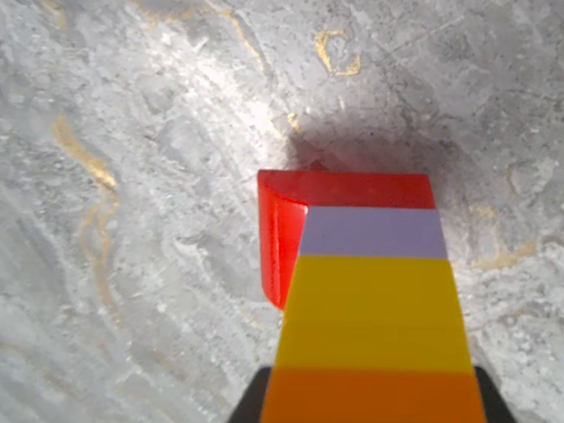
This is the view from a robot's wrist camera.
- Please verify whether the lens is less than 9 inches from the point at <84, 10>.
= yep
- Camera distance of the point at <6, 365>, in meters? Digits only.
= 0.234
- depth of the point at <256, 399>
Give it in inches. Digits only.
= 3.6
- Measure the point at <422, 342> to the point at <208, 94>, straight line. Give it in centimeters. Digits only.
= 9.4
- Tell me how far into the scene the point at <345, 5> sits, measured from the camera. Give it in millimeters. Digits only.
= 128
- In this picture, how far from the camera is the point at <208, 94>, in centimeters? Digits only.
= 15.2
